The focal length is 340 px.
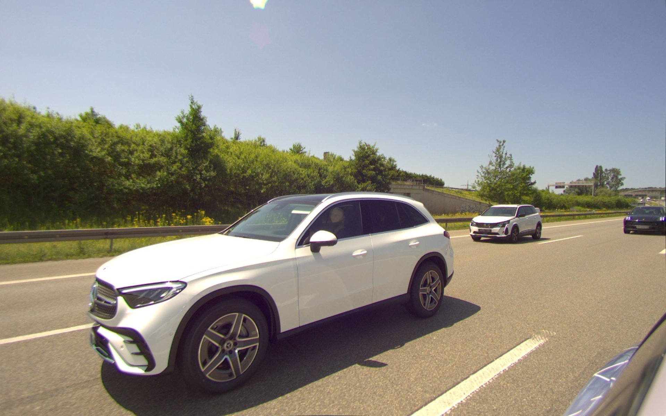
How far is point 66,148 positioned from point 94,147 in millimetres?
1238

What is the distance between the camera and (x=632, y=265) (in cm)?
868

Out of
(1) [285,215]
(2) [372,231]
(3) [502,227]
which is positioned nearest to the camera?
(2) [372,231]

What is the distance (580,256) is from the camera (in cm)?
1020

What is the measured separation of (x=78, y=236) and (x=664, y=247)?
64.9 feet

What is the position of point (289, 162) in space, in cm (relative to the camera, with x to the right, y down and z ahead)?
(-304, -318, 2710)

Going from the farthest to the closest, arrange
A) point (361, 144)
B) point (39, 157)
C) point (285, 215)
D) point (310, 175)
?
1. point (361, 144)
2. point (310, 175)
3. point (39, 157)
4. point (285, 215)

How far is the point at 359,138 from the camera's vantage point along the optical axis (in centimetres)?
3207

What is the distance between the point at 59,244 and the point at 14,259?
6.37ft

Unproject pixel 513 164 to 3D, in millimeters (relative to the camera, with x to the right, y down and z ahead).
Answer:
(24847, -5082, 46336)

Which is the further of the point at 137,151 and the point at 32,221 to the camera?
the point at 137,151

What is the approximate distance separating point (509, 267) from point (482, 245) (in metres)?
4.94

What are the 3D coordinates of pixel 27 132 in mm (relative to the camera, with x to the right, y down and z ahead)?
(-14518, -3341, 16607)

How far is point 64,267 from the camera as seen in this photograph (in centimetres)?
808

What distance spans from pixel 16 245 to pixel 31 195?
9673 millimetres

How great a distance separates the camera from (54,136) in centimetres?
1770

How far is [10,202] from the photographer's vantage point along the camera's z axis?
1661cm

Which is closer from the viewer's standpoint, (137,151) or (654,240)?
(654,240)

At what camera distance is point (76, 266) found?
8252mm

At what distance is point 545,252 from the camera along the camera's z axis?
11.0m

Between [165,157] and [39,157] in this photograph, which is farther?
[165,157]

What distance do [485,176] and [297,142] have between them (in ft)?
133

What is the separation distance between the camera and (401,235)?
14.2 ft
